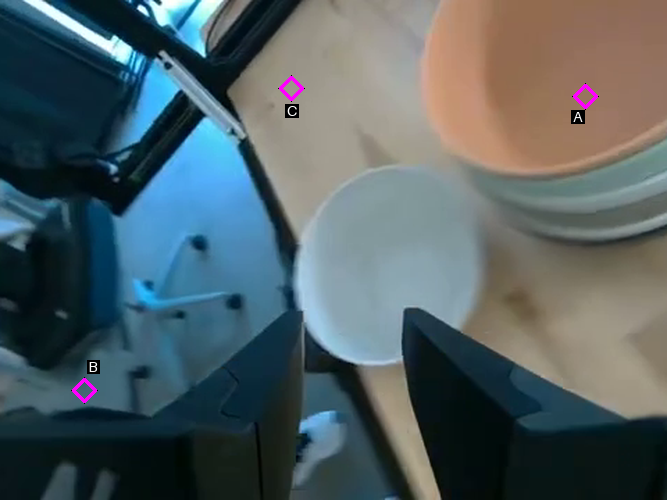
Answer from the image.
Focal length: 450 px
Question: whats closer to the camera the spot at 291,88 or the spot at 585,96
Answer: spot at 585,96

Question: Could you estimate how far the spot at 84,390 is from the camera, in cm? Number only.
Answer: 149.0

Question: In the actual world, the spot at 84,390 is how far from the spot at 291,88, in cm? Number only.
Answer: 139.8

